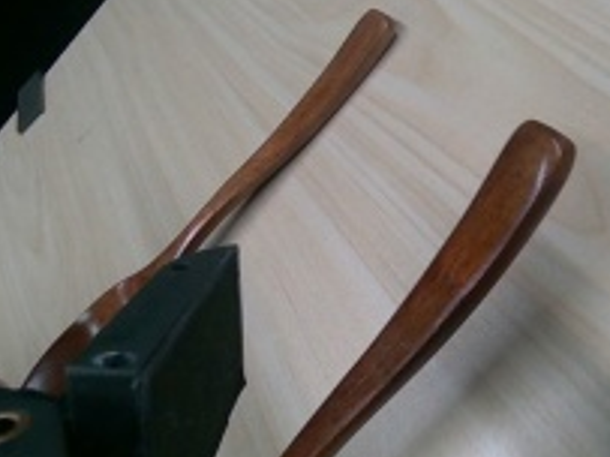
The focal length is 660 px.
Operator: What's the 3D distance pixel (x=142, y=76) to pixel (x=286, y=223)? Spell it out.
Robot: sixteen centimetres
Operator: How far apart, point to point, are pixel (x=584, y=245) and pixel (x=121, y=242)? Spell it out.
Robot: nineteen centimetres
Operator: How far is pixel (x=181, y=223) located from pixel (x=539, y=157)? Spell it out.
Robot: sixteen centimetres
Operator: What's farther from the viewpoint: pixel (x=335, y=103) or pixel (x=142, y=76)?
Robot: pixel (x=142, y=76)
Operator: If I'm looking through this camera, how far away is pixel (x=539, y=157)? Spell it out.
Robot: thirteen centimetres
